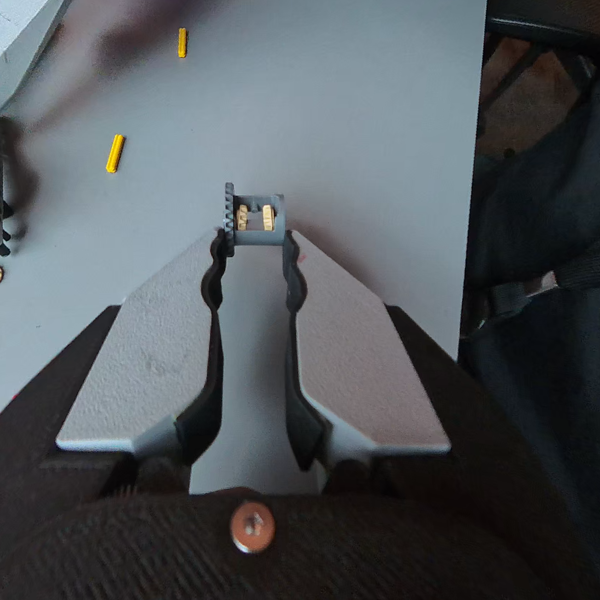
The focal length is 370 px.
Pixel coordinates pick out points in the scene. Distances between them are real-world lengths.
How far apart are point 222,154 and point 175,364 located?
15.2 cm

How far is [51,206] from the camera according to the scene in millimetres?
167

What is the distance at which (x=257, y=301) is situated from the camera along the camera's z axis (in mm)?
173

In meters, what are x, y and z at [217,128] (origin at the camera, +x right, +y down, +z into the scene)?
(-0.049, -0.099, 0.200)

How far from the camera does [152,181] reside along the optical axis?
0.597 ft

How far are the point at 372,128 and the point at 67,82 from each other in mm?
182

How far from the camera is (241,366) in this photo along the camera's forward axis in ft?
0.533

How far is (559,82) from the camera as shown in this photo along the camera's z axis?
1326mm

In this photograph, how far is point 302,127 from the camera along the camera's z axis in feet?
0.693

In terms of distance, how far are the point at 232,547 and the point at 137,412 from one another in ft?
0.096

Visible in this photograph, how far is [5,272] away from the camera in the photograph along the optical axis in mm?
153

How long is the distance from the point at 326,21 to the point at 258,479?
0.925ft

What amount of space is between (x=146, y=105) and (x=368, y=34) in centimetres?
16.1

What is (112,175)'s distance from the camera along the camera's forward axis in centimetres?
17.9

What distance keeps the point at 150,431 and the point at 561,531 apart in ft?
0.210

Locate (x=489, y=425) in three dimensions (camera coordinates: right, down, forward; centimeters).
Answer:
(3.3, 2.2, 7.4)

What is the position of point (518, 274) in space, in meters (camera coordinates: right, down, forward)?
(0.119, -0.016, 0.223)

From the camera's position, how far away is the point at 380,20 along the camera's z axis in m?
0.254
